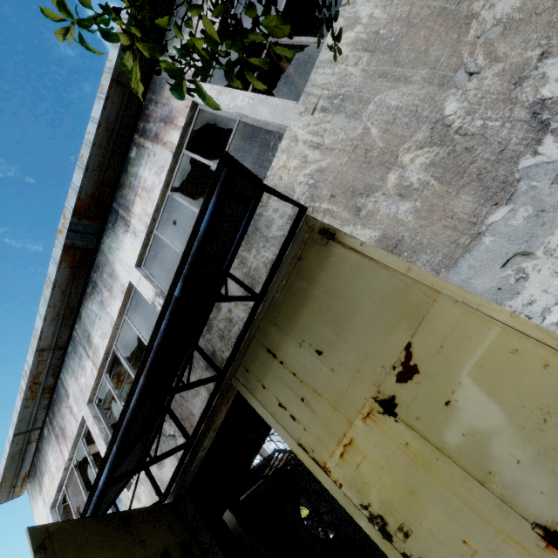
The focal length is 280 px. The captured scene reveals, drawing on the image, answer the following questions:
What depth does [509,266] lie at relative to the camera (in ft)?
8.52

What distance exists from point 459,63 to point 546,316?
2671 millimetres

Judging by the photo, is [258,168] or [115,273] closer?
[115,273]

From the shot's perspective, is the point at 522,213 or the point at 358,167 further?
the point at 358,167

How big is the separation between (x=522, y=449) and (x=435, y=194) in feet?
8.20

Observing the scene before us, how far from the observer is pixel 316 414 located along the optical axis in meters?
3.57

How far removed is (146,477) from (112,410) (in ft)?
21.3

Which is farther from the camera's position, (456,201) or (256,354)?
(256,354)

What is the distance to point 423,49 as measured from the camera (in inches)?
124

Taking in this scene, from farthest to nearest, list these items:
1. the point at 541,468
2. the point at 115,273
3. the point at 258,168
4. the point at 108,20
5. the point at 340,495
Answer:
1. the point at 258,168
2. the point at 115,273
3. the point at 340,495
4. the point at 541,468
5. the point at 108,20

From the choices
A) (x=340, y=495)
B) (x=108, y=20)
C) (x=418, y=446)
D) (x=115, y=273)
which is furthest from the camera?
(x=115, y=273)

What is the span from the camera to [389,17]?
3.39 meters

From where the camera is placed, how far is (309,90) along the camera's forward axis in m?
3.98

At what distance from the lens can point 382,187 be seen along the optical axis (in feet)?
10.9

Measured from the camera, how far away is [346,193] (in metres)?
3.56

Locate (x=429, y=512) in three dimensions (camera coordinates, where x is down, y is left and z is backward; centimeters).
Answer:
(235, -152, -281)

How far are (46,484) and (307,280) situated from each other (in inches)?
428

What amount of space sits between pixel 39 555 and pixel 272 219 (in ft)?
14.8

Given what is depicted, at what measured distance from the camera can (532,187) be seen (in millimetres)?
2541

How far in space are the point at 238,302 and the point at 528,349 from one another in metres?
3.52

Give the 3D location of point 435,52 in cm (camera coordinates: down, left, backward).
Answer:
(-249, -172, -307)

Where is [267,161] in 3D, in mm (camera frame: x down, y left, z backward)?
(-4348, 436, -10344)

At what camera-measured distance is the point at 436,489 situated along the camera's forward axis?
2.79 meters
